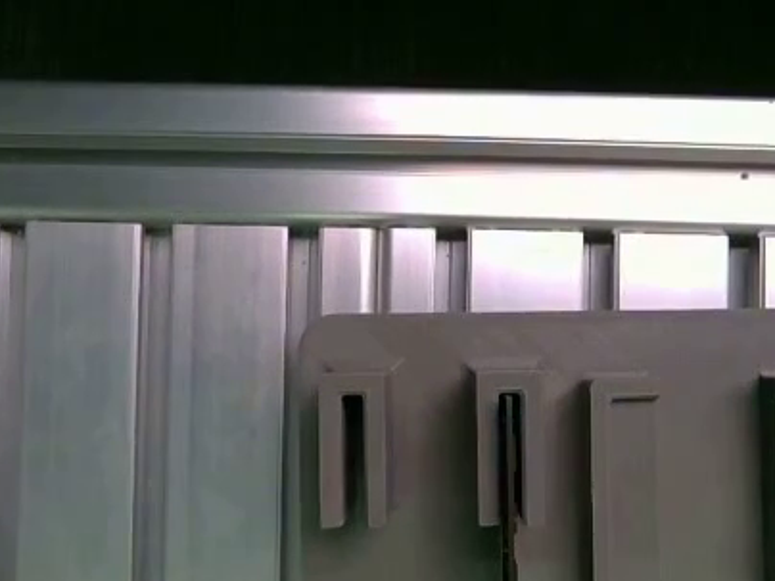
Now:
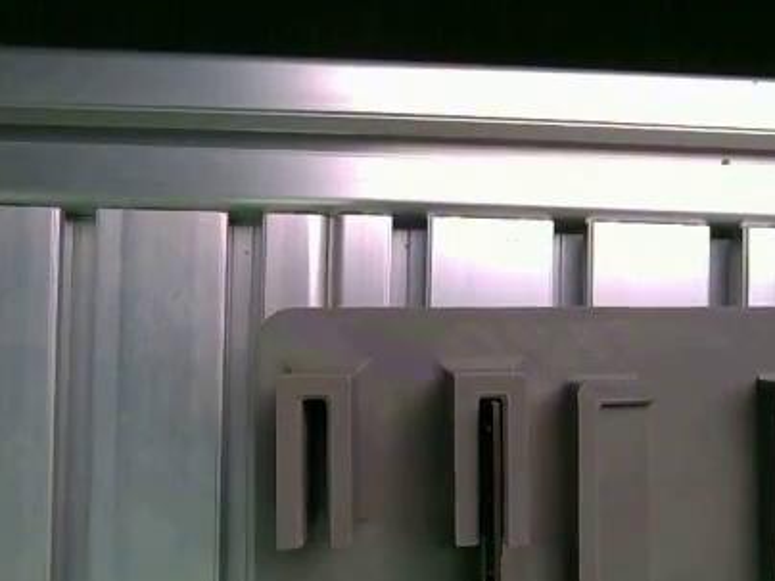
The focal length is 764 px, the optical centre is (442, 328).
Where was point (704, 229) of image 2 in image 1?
[724, 238]
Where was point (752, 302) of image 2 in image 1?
[769, 304]
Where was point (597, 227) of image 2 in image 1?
[623, 237]
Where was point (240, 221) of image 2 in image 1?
[299, 234]
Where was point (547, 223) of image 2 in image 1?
[577, 234]
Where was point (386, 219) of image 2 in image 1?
[430, 231]
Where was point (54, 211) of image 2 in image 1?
[136, 227]
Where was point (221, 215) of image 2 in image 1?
[282, 229]
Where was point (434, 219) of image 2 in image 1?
[473, 231]
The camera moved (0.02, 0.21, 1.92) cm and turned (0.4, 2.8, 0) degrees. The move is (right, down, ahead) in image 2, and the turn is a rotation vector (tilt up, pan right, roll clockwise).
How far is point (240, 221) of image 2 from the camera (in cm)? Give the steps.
In image 1: (299, 234)
Lens distortion: small
With the camera's turn undone = (299, 234) rotated by (-0.4, -2.8, 0) degrees = (260, 238)
Shift in x = 260 - 240 = 20 px
Pixels from centre = 260 - 442 = -182 px
Depth = (focal length * move right - pixels from centre * move ahead) / shift = (764 * 0.02 - (-182) * 1.92) / 20 = (15.28 - (-349.44)) / 20 = 364.72 / 20 = 18.2 cm
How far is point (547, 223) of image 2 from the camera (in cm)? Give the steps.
In image 1: (577, 234)
Lens distortion: small
With the camera's turn undone = (577, 234) rotated by (-0.4, -2.8, 0) degrees = (539, 240)
Shift in y = 240 - 223 = 17 px
Pixels from centre = 240 - 328 = -88 px
Depth = (focal length * move down - pixels from centre * move ahead) / shift = (764 * 0.21 - (-88) * 1.92) / 17 = (160.44 - (-168.96)) / 17 = 329.4 / 17 = 19.4 cm
